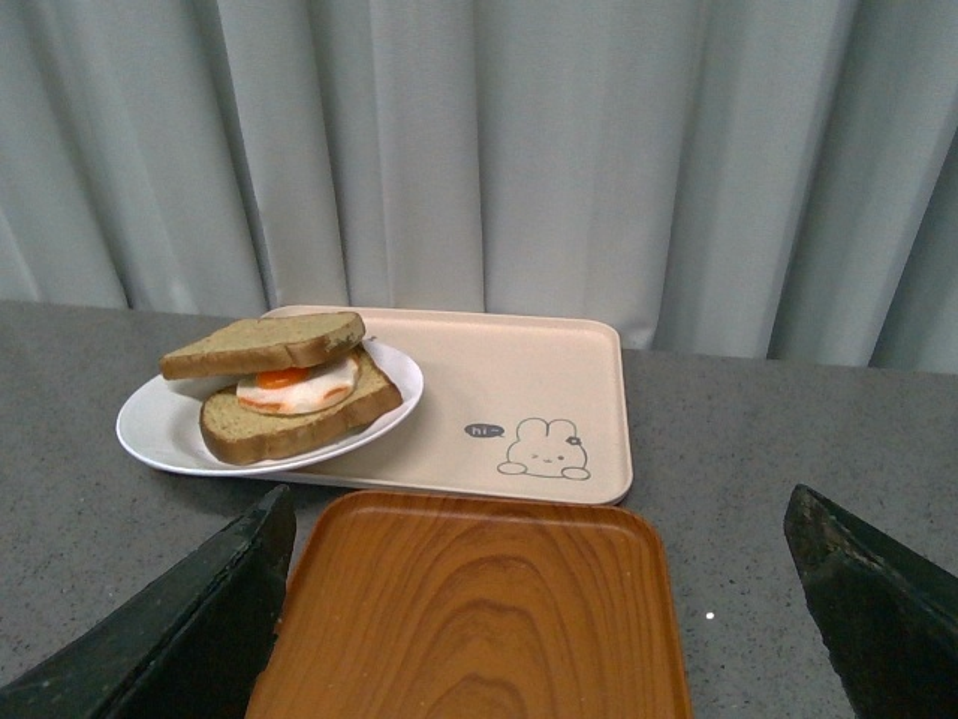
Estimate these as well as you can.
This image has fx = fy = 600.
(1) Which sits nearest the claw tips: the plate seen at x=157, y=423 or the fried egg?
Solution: the fried egg
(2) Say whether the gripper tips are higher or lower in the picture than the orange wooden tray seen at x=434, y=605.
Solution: higher
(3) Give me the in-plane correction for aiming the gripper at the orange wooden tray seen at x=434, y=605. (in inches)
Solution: left: 1.4 inches, down: 8.7 inches
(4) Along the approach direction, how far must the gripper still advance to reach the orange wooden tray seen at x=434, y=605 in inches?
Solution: roughly 6.0 inches
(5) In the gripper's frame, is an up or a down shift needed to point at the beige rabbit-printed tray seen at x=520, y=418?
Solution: down
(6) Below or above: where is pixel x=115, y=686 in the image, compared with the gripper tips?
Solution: below
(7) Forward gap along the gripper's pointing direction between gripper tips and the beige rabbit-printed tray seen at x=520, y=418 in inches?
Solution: roughly 13.0 inches
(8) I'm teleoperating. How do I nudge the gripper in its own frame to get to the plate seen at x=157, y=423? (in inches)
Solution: left: 10.0 inches, down: 7.6 inches, forward: 11.4 inches
